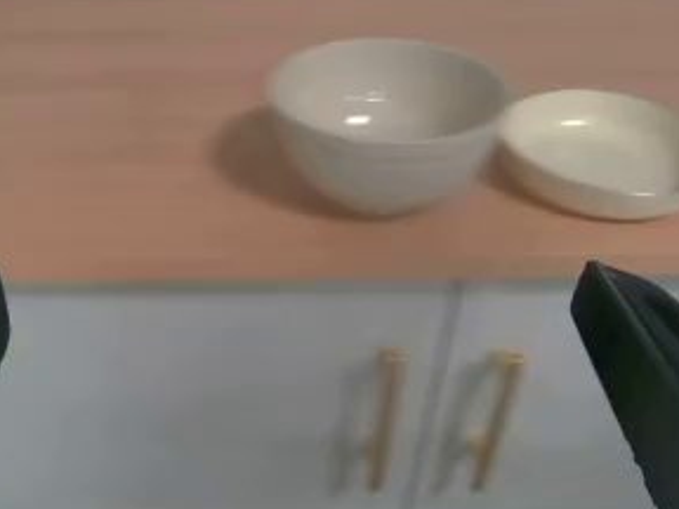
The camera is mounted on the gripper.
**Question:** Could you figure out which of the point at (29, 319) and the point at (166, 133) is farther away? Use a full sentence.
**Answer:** Comparing the point at (29, 319) with the point at (166, 133), the object at greater depth is the point at (166, 133).

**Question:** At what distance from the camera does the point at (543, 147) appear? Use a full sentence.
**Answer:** The distance between the lens and the point at (543, 147) is 49.8 centimetres.

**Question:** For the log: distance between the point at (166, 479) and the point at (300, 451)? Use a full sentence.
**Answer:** The distance from the point at (166, 479) to the point at (300, 451) is 9.3 centimetres.

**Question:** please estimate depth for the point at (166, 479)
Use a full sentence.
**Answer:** As far as I can tell, the point at (166, 479) is 48.8 centimetres from the camera.

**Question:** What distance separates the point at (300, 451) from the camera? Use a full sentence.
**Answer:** The z-distance from the camera to the point at (300, 451) is 48.1 centimetres.

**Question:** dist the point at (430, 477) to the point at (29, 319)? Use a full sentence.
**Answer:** The distance from the point at (430, 477) to the point at (29, 319) is 27.8 centimetres.

